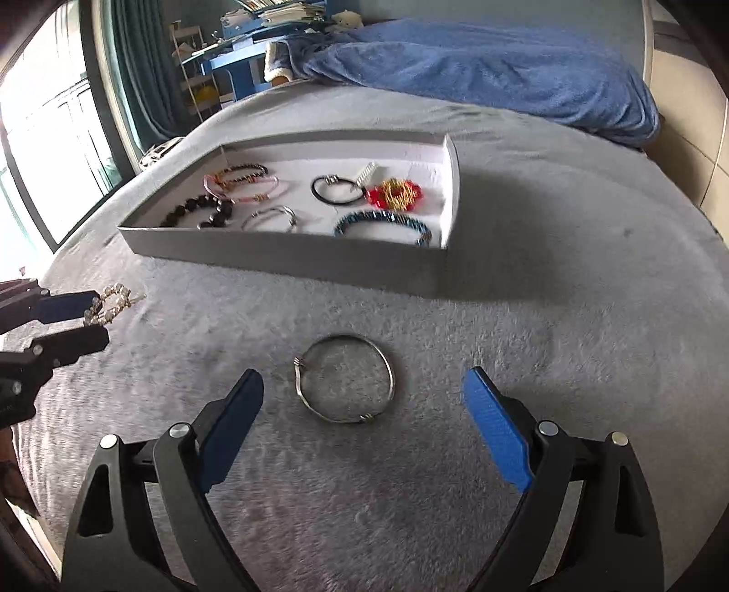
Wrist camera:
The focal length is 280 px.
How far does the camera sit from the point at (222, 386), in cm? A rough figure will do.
13 centimetres

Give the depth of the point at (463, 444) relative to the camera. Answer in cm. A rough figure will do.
10 centimetres

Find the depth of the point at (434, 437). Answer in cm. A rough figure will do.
11 centimetres

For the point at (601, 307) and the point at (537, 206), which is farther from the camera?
the point at (537, 206)

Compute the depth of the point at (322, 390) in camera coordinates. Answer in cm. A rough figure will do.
12 centimetres

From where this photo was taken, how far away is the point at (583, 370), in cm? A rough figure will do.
11 centimetres

